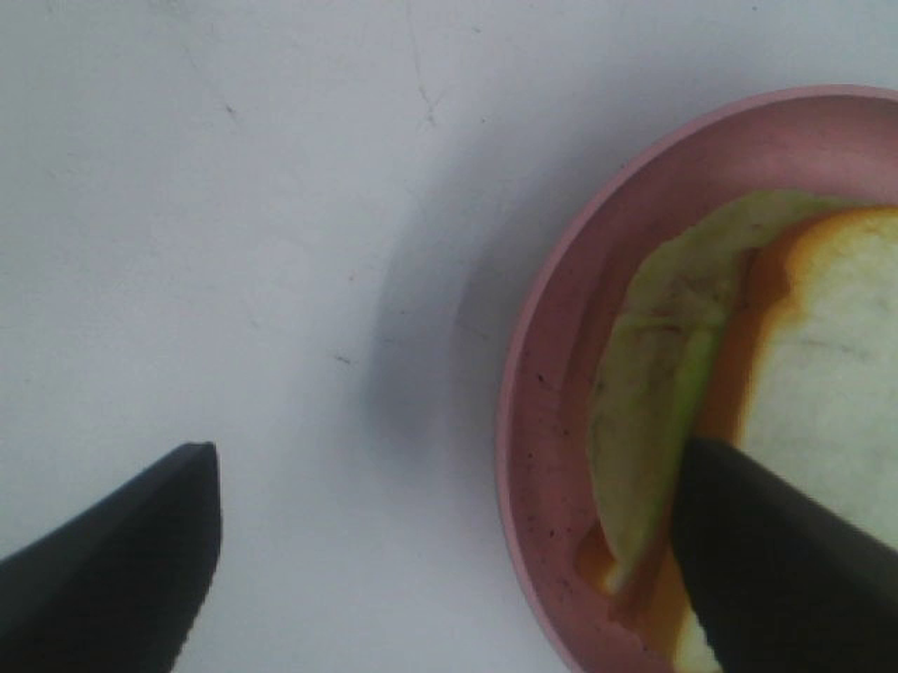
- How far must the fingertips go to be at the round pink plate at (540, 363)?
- 10.7 centimeters
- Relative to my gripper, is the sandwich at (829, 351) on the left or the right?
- right
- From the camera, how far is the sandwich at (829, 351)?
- 18.9 centimeters
